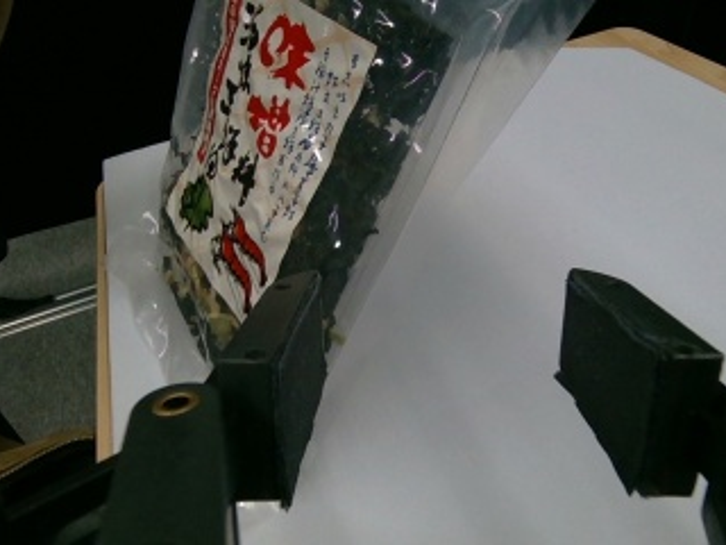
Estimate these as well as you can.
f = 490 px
### How far is point <488, 475> from me, looking through this camera?
8.2 in.

### Range to point <221, 505>?
2.0 in.

### Looking at this photo, is point <718, 344> or point <527, 260> farther from where the picture was taken?
Point <527, 260>.

### Tell me the distance from the viewpoint to point <550, 468>.
8.1 in.

### Guess how far point <470, 246> is from the lens.
12.1 in.

### What's the camera depth reading for point <500, 341>?
10.1 in.

